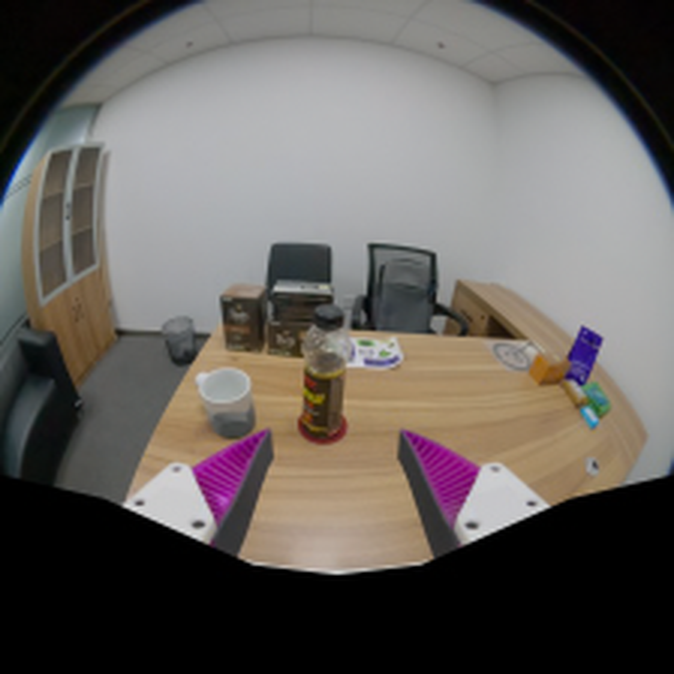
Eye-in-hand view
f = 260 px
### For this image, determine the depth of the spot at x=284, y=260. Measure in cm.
150.2 cm

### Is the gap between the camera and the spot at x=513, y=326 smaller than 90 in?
Yes

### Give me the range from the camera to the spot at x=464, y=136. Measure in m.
1.352 m

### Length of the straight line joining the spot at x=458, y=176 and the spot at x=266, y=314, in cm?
177.7 cm

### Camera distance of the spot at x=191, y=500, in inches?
2.6 in

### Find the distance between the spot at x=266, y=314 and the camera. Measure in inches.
26.4 in

